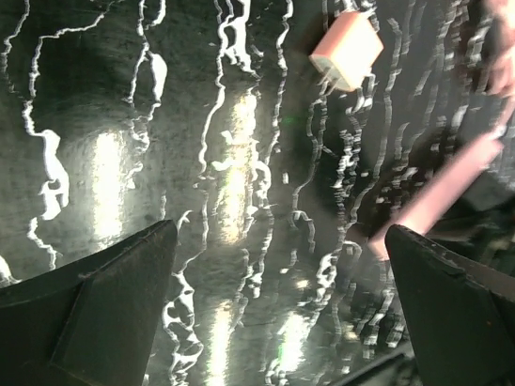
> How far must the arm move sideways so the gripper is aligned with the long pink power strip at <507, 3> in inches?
right: 9.2
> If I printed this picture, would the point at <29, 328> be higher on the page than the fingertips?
no
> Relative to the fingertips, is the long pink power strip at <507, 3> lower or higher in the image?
higher
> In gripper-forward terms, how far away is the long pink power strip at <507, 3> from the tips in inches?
12.4
